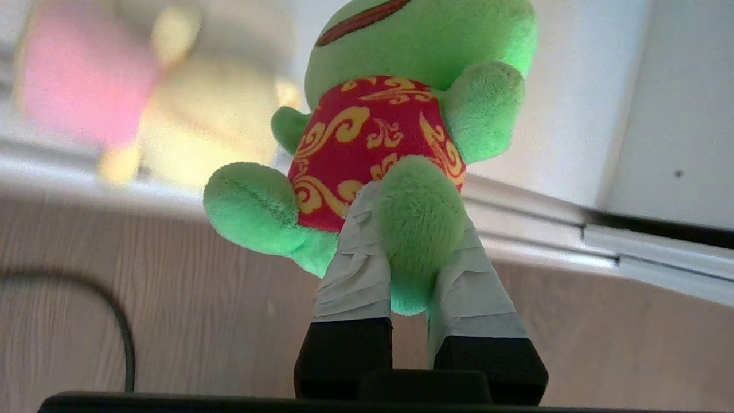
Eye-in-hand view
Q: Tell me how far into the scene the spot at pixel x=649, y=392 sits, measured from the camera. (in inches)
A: 36.7 in
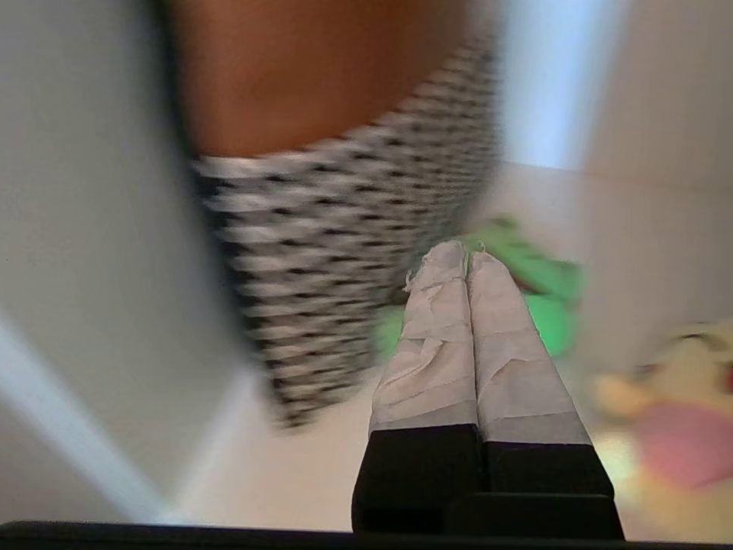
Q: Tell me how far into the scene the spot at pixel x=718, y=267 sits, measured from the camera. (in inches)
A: 18.3 in
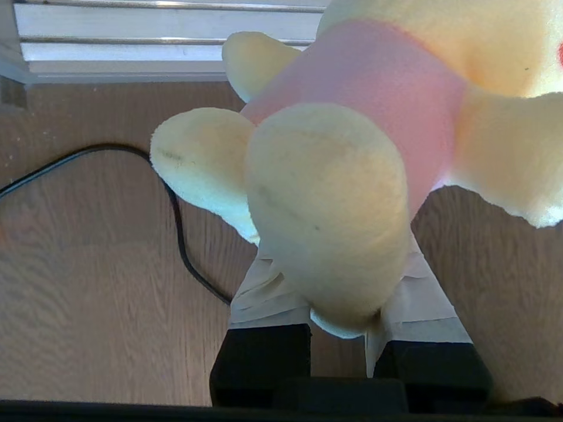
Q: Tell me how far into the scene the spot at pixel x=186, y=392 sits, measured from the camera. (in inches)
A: 23.8 in
